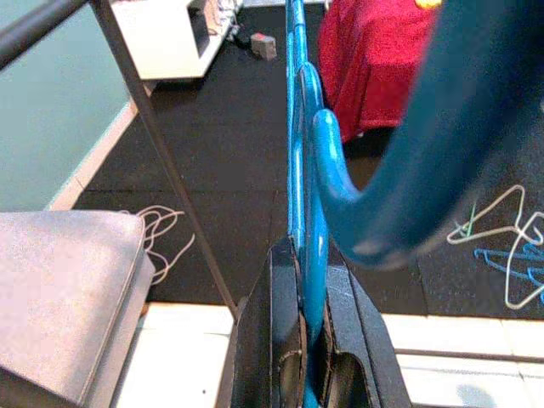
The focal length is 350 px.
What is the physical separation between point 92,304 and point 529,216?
1272mm

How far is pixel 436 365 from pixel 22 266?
0.948 meters

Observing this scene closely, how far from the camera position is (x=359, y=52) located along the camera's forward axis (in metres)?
1.131

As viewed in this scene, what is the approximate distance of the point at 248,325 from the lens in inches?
2.81

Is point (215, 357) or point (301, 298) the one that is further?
point (215, 357)

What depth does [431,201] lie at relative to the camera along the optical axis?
0.057m

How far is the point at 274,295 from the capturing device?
0.073m

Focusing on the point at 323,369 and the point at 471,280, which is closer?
the point at 323,369

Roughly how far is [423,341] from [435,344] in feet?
0.092

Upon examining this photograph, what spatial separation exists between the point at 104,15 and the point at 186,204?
0.260 m

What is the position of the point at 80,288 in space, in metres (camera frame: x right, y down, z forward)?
(-0.360, 0.171, 0.654)

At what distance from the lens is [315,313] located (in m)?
0.071

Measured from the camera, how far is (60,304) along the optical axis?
632 mm

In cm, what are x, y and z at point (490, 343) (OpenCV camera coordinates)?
(54.5, 36.2, 85.8)

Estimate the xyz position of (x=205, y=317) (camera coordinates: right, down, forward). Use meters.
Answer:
(-0.182, 0.330, 0.959)

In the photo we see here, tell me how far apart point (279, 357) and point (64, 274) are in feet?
2.441

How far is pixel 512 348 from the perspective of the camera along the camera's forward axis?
2.780 feet

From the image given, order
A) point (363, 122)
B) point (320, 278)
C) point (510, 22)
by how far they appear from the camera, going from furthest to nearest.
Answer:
point (363, 122) > point (320, 278) > point (510, 22)

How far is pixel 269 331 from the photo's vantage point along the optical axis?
6.7 cm

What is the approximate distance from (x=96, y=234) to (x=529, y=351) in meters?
1.052

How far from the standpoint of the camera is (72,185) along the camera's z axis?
1.341 meters

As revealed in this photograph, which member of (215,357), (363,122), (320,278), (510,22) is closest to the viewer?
(510,22)

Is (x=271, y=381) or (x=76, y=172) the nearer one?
(x=271, y=381)
